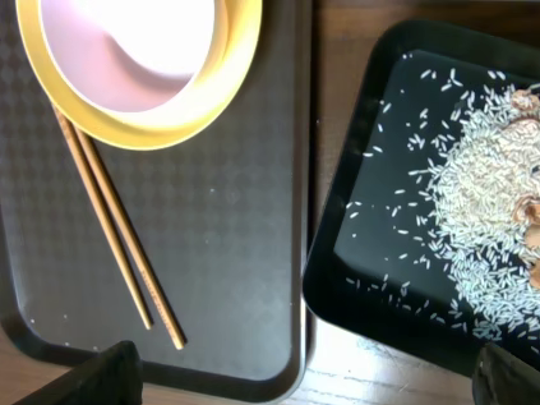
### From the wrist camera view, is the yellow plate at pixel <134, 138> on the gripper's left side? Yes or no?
yes

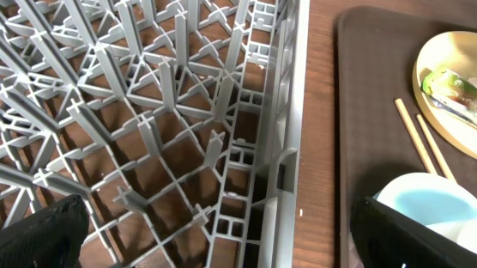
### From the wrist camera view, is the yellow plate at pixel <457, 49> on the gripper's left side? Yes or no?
no

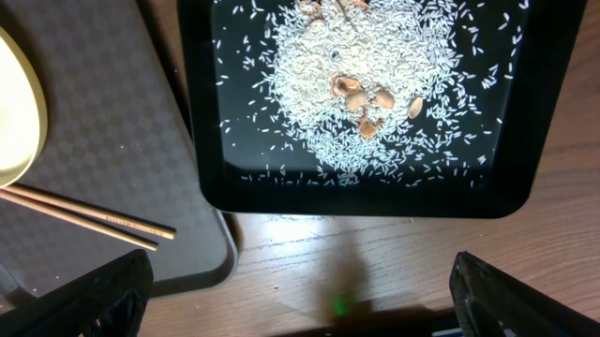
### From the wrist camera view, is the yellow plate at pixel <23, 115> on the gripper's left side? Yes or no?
yes

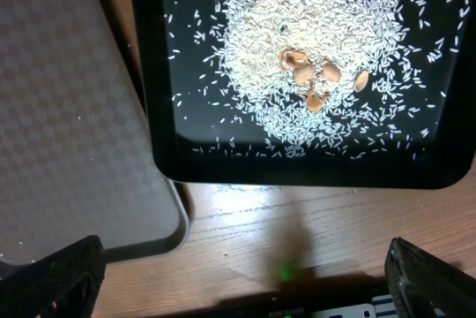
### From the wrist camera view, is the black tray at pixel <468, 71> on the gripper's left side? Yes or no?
no

